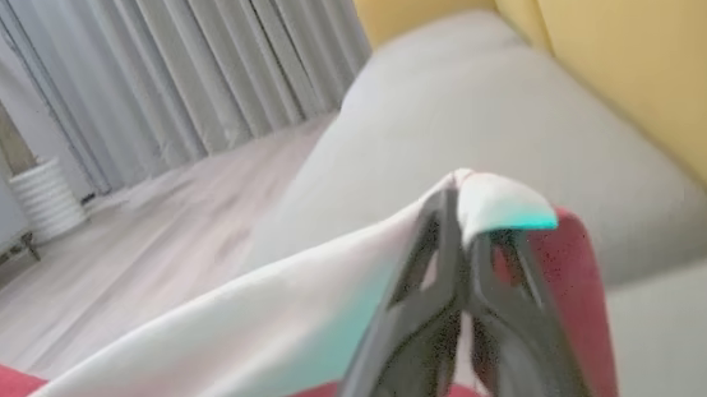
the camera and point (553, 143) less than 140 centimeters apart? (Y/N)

Y

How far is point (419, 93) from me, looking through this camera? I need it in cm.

125 centimeters

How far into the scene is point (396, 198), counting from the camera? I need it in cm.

73 centimeters

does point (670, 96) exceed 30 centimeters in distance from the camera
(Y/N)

Y

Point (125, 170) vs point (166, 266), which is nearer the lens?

Point (166, 266)

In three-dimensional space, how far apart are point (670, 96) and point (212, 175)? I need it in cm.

301 centimeters

